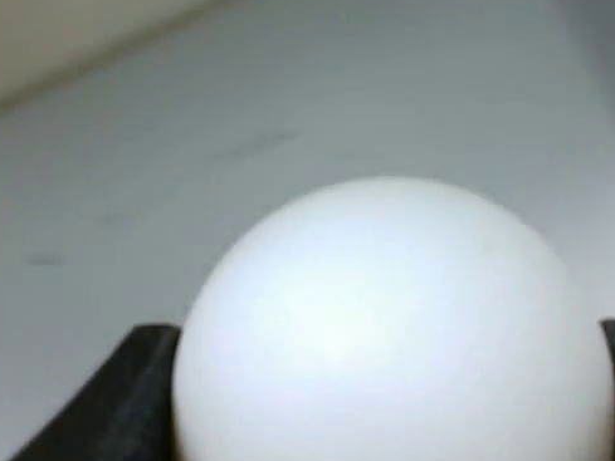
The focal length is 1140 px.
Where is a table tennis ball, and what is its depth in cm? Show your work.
Pixel: (394, 378)
Endpoints: (176, 362), (610, 362)
Apparent size = 610 - 176 = 434 px
Real size ≈ 3.9 cm
Distance from the camera = focal length * real size / apparent size = 1140 * 3.9 / 434 = 10.2 cm
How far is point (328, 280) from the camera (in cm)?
9.9
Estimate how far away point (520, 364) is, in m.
0.10
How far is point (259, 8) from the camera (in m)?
0.22
